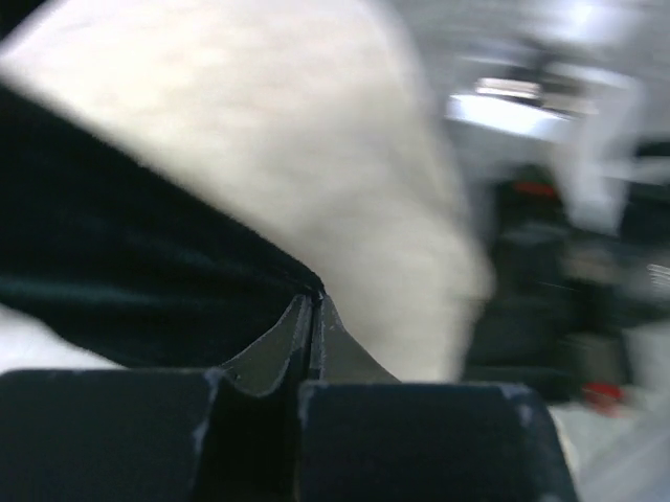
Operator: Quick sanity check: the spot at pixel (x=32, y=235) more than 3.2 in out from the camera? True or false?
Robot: true
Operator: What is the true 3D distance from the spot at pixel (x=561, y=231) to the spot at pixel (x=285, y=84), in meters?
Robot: 0.13 m
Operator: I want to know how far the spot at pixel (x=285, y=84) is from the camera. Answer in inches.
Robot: 8 in
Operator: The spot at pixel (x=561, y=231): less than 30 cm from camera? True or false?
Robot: true
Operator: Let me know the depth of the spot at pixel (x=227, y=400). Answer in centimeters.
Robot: 4 cm
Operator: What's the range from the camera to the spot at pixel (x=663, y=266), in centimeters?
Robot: 15 cm
